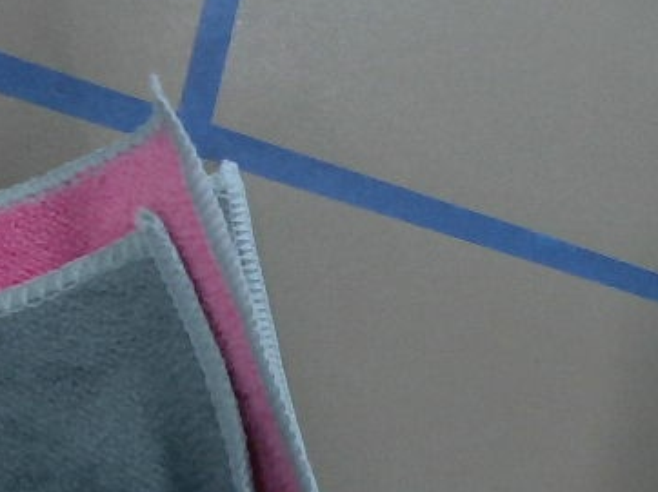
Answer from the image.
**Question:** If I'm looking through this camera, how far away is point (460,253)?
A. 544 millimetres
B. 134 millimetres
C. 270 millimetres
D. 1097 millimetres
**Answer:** C. 270 millimetres

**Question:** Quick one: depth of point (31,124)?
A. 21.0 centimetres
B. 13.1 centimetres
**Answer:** A. 21.0 centimetres

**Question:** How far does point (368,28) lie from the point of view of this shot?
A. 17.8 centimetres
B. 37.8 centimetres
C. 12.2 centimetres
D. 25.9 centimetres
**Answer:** D. 25.9 centimetres

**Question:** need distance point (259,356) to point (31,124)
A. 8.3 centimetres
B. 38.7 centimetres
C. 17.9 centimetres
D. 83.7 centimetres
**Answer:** A. 8.3 centimetres

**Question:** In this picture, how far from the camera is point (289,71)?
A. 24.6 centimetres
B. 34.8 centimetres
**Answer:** A. 24.6 centimetres

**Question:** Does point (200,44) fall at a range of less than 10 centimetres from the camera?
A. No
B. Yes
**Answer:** A. No

